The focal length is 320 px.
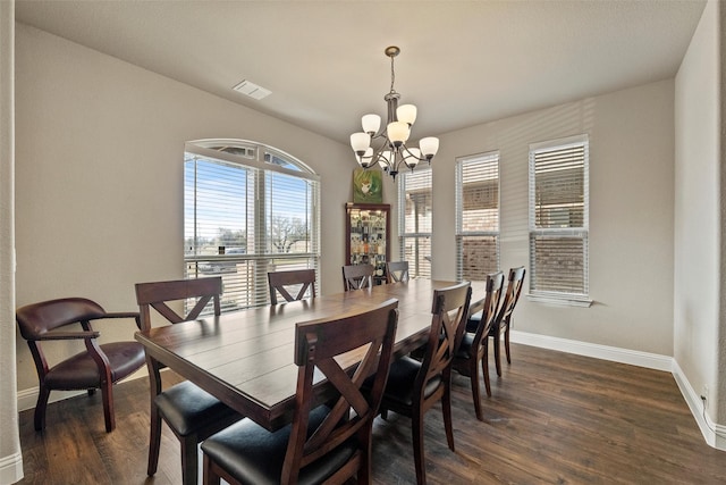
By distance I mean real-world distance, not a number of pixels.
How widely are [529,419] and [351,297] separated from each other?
5.16ft

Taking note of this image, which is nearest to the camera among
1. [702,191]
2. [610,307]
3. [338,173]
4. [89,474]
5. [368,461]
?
[368,461]

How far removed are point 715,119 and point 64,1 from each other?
4.38m

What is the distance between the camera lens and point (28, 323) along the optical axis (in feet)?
6.86

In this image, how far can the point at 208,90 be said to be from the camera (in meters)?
3.34

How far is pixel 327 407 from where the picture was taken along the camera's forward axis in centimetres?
146

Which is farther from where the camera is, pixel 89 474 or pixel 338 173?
pixel 338 173

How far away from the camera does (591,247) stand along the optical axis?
11.5ft

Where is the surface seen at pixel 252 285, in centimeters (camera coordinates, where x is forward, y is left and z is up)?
(383, 134, -52)

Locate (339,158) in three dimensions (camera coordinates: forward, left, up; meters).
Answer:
(4.93, 0.36, 1.31)

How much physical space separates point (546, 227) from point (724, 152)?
6.09 feet

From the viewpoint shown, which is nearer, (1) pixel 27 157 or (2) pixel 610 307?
(1) pixel 27 157

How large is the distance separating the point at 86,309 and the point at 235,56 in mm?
2396

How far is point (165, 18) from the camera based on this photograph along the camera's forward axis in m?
2.28

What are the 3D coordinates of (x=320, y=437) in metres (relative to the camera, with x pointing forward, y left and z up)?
(1.11, 0.15, -0.68)

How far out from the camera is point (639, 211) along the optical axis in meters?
3.26

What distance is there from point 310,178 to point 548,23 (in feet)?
10.2

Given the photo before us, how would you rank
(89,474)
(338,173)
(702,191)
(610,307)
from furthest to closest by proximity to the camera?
(338,173) → (610,307) → (702,191) → (89,474)

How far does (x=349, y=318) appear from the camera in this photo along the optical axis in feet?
3.41

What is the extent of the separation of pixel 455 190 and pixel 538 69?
183 cm

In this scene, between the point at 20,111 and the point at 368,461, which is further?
the point at 20,111

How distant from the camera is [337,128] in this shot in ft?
14.4

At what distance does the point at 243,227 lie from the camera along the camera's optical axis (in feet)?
12.3
